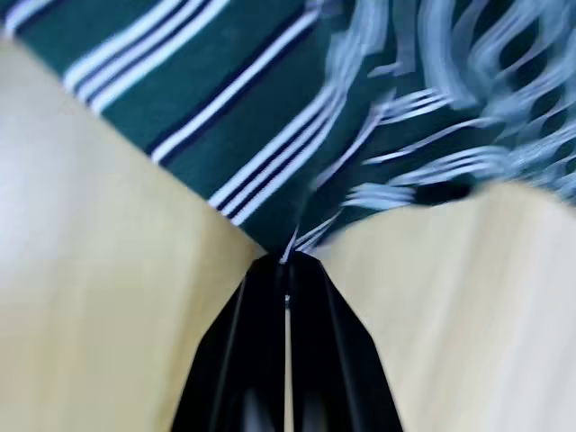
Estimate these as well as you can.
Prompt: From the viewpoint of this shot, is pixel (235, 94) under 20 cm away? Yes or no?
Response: Yes.

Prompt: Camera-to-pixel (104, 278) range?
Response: 8.9 cm.

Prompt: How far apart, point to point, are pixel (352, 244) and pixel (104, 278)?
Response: 9.4 cm.

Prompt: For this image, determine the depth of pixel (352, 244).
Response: 12.1 cm.

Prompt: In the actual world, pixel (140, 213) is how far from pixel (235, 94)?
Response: 4.9 cm.

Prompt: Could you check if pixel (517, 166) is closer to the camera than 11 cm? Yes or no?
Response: No.

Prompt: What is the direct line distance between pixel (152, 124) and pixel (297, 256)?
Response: 6.0 cm.

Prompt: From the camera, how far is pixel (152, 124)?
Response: 8.2 cm.

